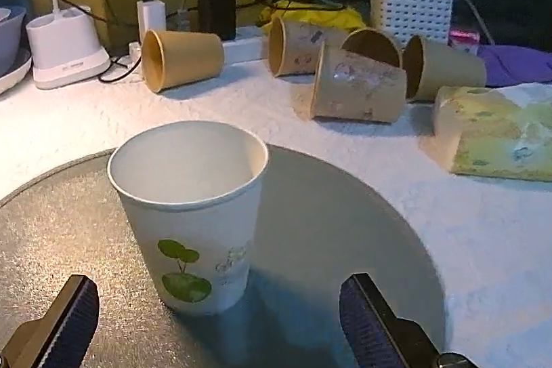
[request] Tell me how far into the scene the white basket seen at (406, 11) sits, measured from the camera.
[a] 95.7cm
[b] 44.7cm
[reply] [b]
[request] In this picture, how far from the camera is the cup seen at (188, 181)?
[a] 39.1cm
[b] 22.1cm
[reply] [b]
[request] How far is the cup seen at (188, 181) to the white basket seen at (406, 11)?
[a] 168.3cm
[b] 103.2cm
[c] 63.2cm
[d] 38.8cm
[reply] [d]
[request] Is the cup seen at (188, 181)'s width under 4cm?
[a] No
[b] Yes
[reply] [a]
